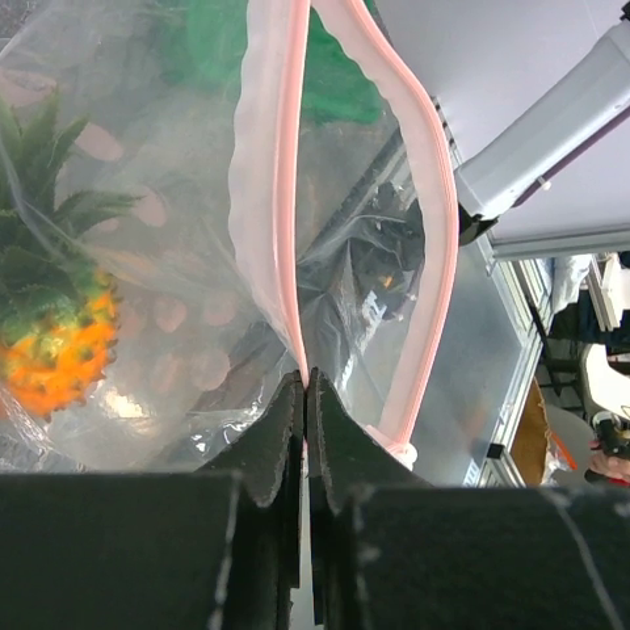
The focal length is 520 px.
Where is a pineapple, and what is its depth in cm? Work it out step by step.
Location: (17, 315)
Opposite edges: (20, 121), (20, 404)
Span in the image = 404 - 121 = 283 px
Physical span ≈ 19.3 cm
Distance = focal length * physical span / span in the image = 520 * 19.3 / 283 = 35.5 cm
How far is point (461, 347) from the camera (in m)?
0.816
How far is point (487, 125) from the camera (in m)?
0.775
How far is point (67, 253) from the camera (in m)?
0.363
